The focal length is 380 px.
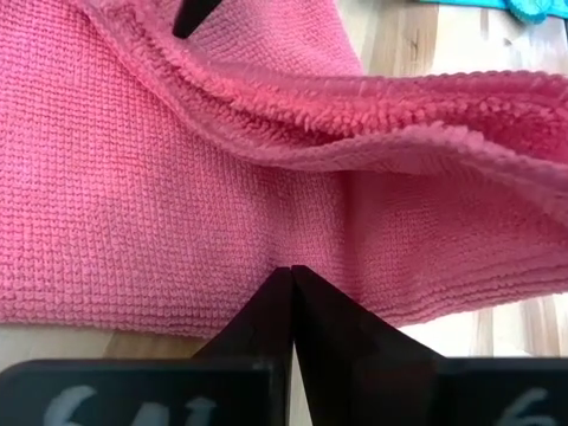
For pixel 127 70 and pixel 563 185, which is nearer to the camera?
pixel 563 185

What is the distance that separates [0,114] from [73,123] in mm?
15

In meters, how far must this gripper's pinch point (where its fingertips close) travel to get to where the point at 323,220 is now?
0.022

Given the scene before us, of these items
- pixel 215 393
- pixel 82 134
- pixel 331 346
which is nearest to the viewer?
pixel 215 393

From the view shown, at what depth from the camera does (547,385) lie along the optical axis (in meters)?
0.037

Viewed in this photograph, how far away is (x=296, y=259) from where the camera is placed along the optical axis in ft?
0.365

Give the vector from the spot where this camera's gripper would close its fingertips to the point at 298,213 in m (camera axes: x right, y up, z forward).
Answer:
(0.003, 0.020, 0.006)

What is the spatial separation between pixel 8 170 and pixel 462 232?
106 mm

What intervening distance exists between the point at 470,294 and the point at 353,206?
0.040 metres

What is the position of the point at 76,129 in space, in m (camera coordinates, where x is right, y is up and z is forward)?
(-0.051, 0.020, 0.090)

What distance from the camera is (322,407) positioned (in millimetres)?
76

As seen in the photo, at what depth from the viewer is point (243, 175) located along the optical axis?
109 mm

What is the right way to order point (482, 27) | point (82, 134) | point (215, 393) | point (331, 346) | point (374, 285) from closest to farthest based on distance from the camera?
point (215, 393) < point (331, 346) < point (82, 134) < point (374, 285) < point (482, 27)

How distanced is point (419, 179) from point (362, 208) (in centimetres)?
2.1

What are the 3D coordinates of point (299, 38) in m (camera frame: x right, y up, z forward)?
(0.005, 0.061, 0.136)

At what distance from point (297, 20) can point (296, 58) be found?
0.068 ft

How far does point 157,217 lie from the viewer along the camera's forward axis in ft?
0.307

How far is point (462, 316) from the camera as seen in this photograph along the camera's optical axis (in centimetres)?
14.5

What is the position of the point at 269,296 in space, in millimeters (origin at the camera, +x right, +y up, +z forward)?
(-3, -18, 83)

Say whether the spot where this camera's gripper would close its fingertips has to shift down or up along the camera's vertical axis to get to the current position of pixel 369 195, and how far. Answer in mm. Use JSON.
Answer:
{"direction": "up", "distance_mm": 25}

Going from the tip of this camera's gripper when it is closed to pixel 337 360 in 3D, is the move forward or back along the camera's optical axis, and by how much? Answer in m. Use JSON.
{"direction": "back", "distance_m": 0.045}

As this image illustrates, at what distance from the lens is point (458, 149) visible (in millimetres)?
80

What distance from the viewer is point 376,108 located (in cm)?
8.8

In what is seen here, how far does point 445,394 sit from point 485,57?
0.802 ft

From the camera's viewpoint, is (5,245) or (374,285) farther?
(374,285)

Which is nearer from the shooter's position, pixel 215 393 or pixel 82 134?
pixel 215 393

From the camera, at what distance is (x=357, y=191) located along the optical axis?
4.69 inches
